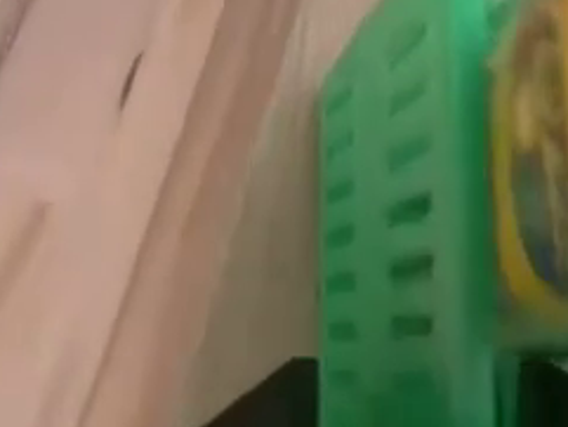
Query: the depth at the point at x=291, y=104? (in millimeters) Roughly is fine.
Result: 297 mm
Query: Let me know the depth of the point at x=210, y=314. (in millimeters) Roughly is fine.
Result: 273 mm
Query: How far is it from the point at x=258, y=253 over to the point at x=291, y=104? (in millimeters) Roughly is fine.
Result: 59 mm
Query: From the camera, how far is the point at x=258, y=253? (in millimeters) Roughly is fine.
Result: 284 mm
